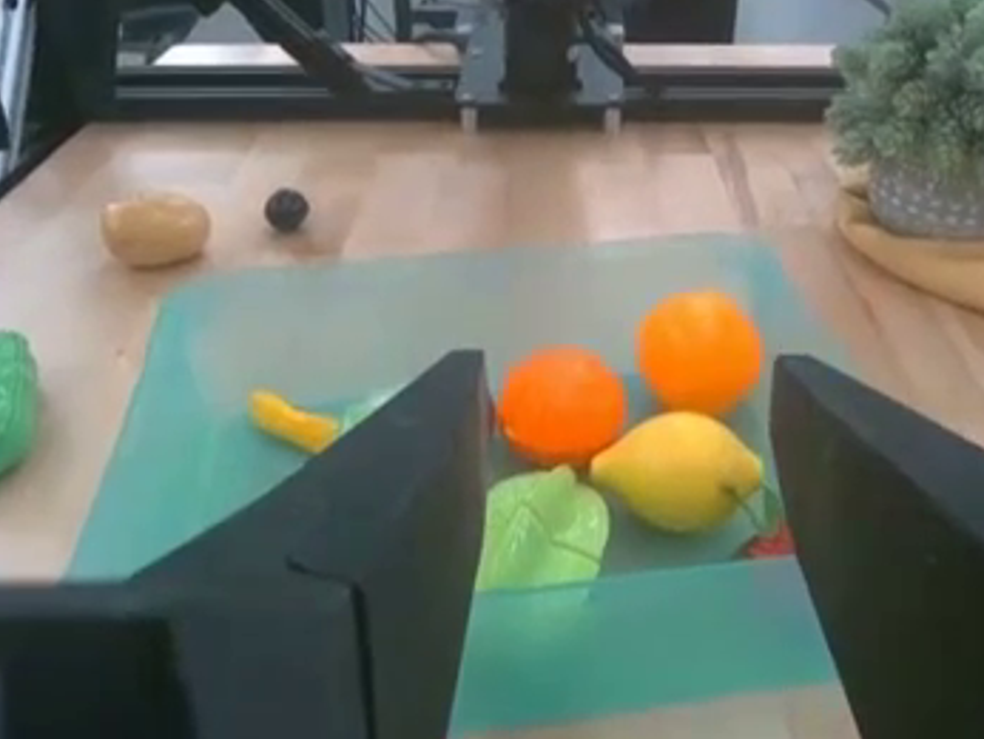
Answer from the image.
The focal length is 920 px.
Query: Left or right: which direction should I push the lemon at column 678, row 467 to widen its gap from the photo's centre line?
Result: right
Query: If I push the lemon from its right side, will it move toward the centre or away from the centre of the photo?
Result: toward the centre
